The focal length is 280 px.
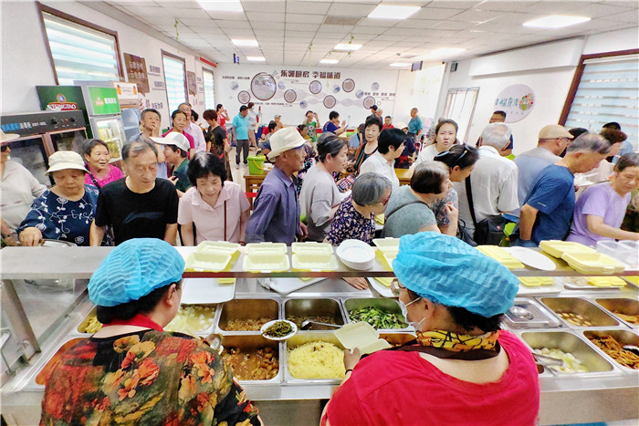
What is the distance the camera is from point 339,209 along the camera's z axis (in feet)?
7.97

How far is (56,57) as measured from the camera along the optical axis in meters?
4.18

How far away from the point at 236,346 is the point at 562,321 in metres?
2.30

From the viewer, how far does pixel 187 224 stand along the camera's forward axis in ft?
8.52

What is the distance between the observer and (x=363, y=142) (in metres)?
6.61

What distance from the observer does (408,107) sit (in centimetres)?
1597

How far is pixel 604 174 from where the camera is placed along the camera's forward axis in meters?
4.14

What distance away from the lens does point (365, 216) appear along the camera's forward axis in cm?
227

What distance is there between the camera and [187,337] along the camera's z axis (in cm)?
106

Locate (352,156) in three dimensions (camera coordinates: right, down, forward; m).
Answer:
(0.98, -1.66, 8.34)

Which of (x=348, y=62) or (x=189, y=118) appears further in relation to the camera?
(x=348, y=62)

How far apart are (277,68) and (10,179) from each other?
1363 cm

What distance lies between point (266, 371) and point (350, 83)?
1550 cm

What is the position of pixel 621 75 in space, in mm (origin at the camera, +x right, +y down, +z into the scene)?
(6087, -2781, 5730)

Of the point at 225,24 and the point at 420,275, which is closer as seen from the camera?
the point at 420,275

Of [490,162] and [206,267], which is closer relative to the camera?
[206,267]

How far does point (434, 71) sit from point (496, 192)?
41.0ft

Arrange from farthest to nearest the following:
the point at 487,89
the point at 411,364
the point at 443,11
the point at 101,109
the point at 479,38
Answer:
1. the point at 487,89
2. the point at 479,38
3. the point at 443,11
4. the point at 101,109
5. the point at 411,364

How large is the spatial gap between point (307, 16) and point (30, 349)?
20.9ft

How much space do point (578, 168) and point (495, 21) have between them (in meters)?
4.52

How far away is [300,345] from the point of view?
185 centimetres

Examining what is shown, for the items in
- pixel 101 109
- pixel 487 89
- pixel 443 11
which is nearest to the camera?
pixel 101 109

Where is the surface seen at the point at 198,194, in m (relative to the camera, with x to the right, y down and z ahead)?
(-1.06, -0.16, 2.49)
